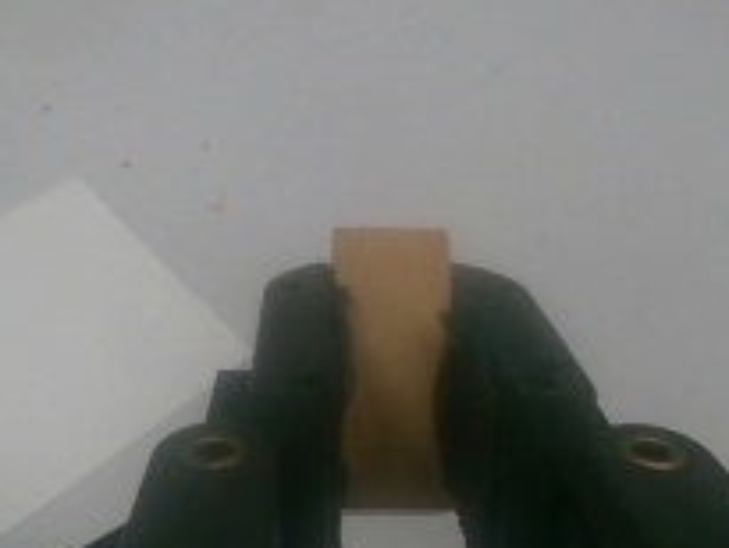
### Report the depth value at pixel x=1, y=122. Report lengths in millimeters.
311 mm

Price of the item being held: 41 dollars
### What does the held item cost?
The held item costs 41 dollars.

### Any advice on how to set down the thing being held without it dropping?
Lower it gently before releasing

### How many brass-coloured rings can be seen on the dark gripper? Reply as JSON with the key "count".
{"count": 2}

### Tell me how far into the scene the small flat tan block at x=392, y=354 sits, measured from the camera. Report lengths in millimeters.
102 mm

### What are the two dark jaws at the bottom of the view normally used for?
Gripping and holding objects

### What's the camera's distance to pixel x=161, y=104? Report lengths in millimeters.
324 mm

### Do you think pixel x=492, y=72 or pixel x=673, y=222 is closer to the camera?
pixel x=673, y=222

